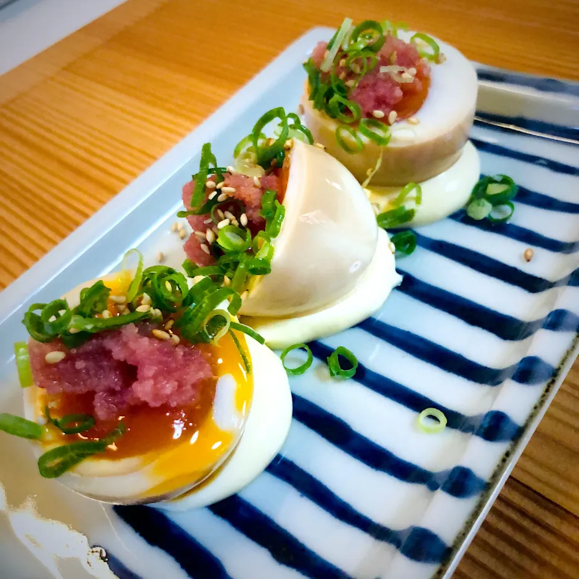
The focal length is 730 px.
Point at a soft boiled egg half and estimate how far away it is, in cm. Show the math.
Location: (174, 429)
Edges: (35, 442), (290, 417)
Size in the image = √((290 − 35)² + (442 − 417)²) = 256 px
Actual size ≈ 4.9 cm
Distance = focal length × actual size ÷ size in the image = 730 × 4.9 ÷ 256 = 14.0 cm
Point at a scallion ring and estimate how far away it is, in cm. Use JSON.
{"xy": [23, 364], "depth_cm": 14.5}
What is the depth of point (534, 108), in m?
0.209
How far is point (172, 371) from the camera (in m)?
0.135
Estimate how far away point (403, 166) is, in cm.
18.8
